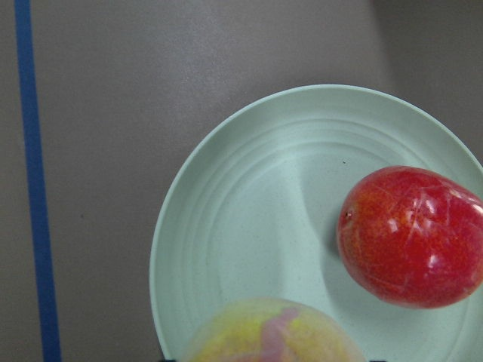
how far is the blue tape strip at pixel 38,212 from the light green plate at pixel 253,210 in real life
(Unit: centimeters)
14
